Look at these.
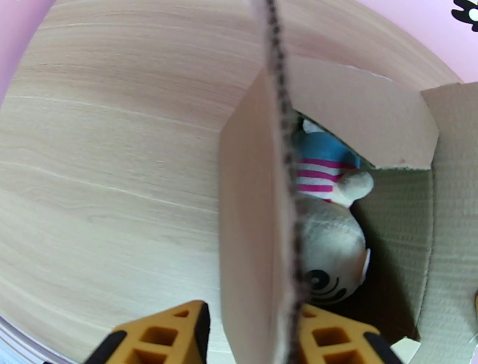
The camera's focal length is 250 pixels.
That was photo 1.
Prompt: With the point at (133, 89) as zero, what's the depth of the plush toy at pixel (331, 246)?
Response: Around -8.6 centimeters.

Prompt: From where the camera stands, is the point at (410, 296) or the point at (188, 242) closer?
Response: The point at (410, 296).

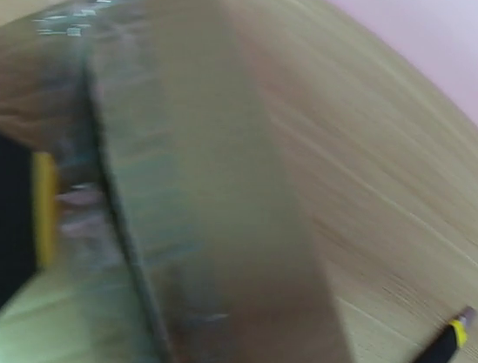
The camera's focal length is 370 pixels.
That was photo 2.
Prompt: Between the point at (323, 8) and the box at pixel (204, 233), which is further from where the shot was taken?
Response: The point at (323, 8).

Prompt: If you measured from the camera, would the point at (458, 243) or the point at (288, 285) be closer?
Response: The point at (288, 285).

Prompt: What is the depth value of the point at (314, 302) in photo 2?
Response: Around 13.1 centimeters.

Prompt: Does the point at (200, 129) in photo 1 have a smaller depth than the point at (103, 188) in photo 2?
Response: No.

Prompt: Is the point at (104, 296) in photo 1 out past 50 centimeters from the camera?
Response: No.

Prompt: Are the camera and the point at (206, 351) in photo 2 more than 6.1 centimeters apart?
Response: Yes.

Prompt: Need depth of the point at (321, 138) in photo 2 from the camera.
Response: Around 35.6 centimeters.

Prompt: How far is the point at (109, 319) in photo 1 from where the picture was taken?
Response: Around 24.6 centimeters.

